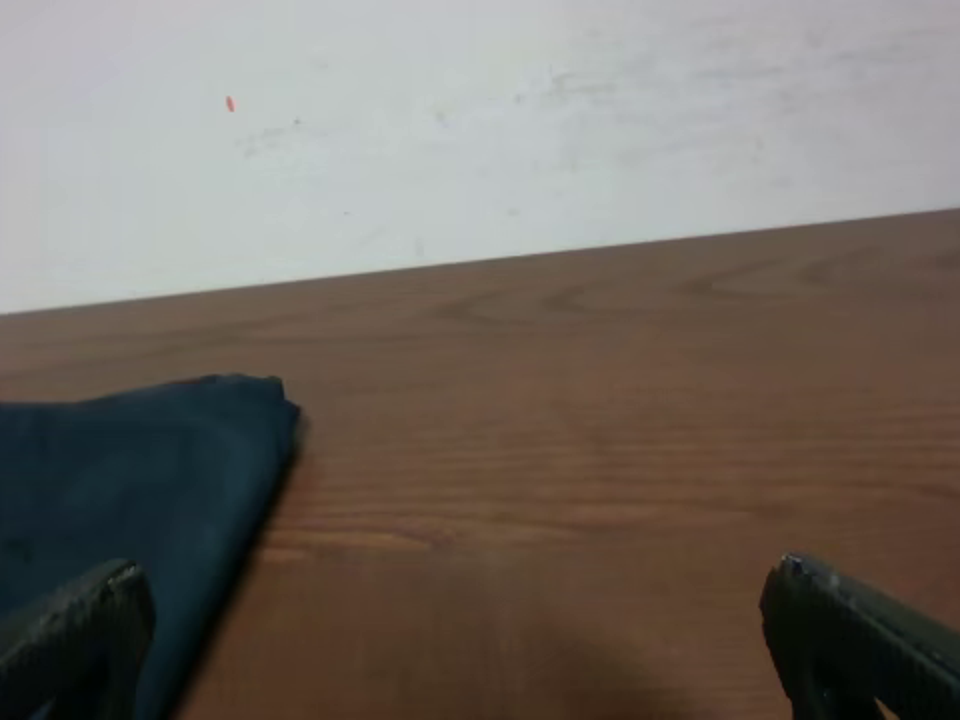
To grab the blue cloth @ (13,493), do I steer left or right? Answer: Left
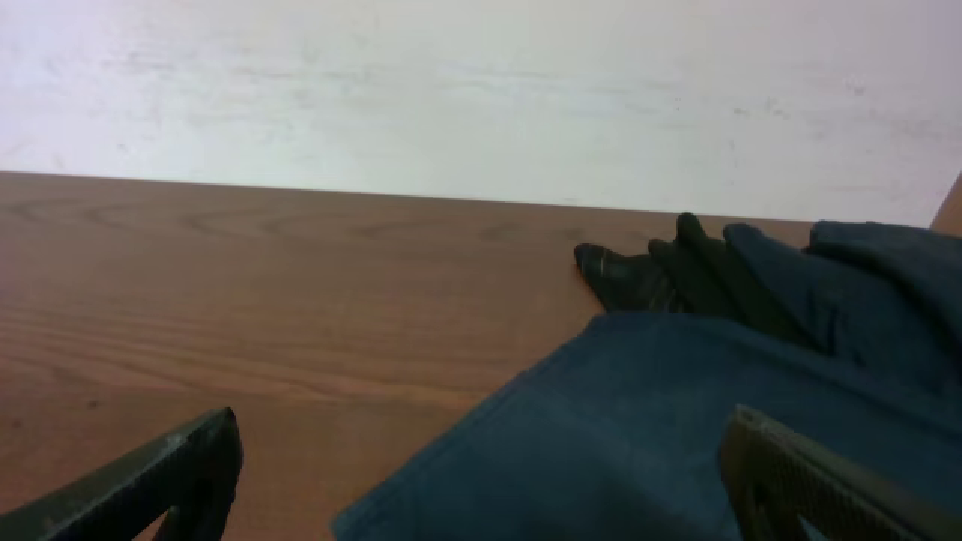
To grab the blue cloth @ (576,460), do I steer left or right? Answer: Right
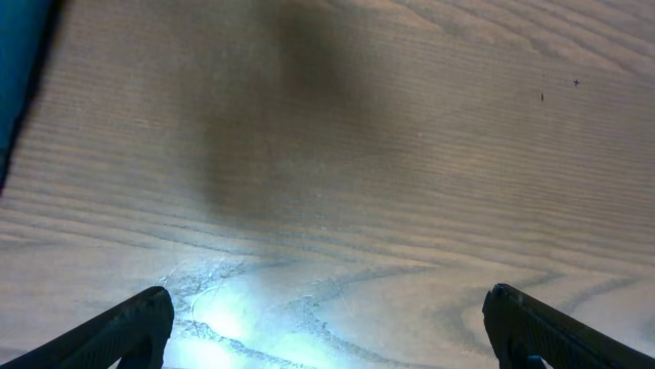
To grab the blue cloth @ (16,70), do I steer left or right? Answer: Left
